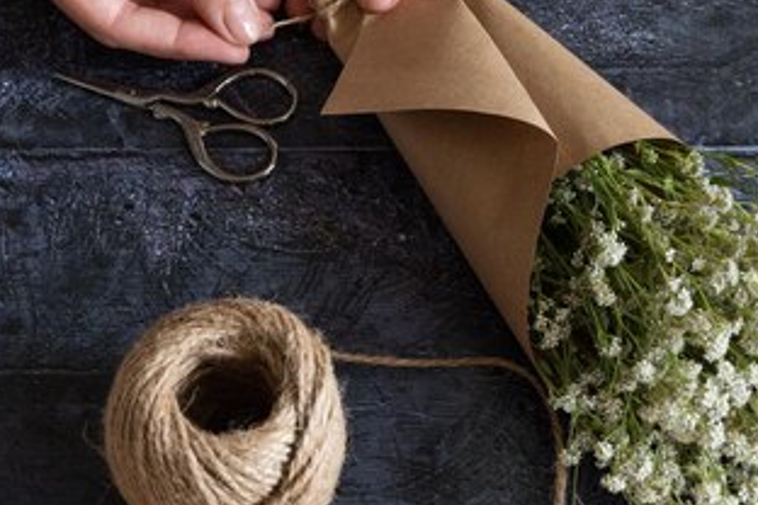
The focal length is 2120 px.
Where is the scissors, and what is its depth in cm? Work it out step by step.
Position in the image: (212, 103)
Endpoints: (54, 76), (283, 122)
Apparent size = sqrt((283 - 54)^2 + (122 - 76)^2) = 234 px
Real size ≈ 10.0 cm
Distance from the camera = focal length * real size / apparent size = 2120 * 10.0 / 234 = 90.6 cm
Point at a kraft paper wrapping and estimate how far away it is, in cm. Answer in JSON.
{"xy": [445, 71], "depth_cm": 85.9}
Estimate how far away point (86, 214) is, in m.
0.90
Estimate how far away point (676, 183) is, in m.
0.85
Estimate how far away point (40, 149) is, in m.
0.91
